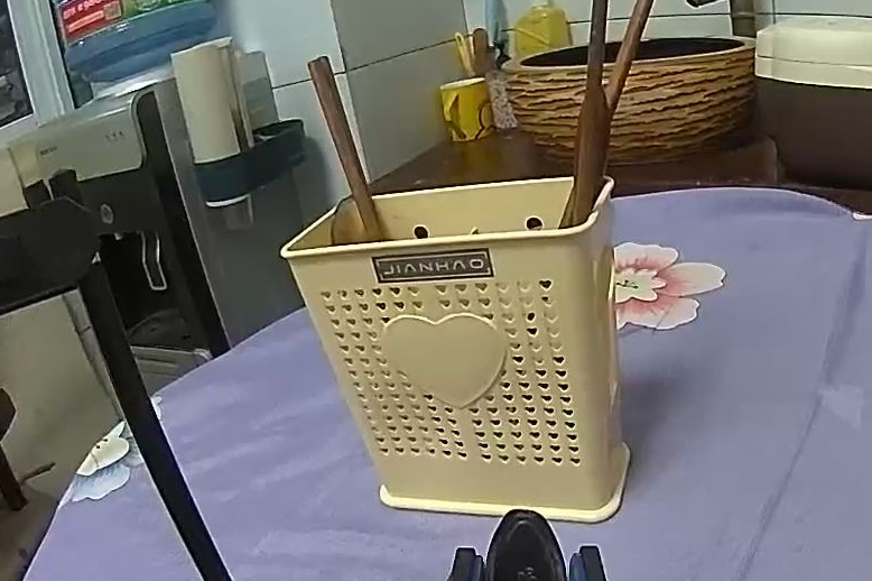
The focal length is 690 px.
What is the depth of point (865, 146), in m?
0.656
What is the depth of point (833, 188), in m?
0.714
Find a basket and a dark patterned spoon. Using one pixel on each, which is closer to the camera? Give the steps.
Basket: at (471, 335), depth ≈ 29.2 cm
Dark patterned spoon: at (527, 573), depth ≈ 12.7 cm
Depths: 12.7 < 29.2
Answer: dark patterned spoon
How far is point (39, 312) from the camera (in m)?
0.967
